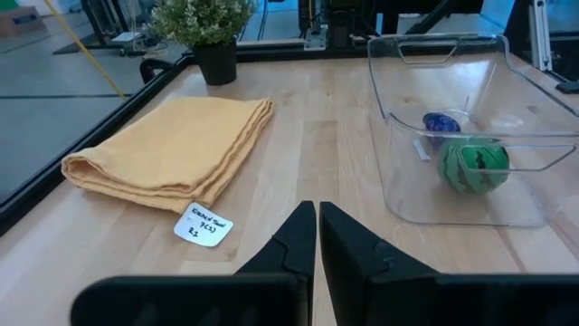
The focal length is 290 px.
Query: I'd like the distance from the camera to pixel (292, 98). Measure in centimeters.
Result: 50.8 cm
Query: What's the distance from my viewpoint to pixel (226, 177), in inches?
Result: 13.3 in
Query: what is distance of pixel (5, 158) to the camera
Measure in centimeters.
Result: 191.1 cm
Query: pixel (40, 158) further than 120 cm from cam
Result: Yes
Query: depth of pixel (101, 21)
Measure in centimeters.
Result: 353.5 cm
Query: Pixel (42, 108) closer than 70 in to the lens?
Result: No
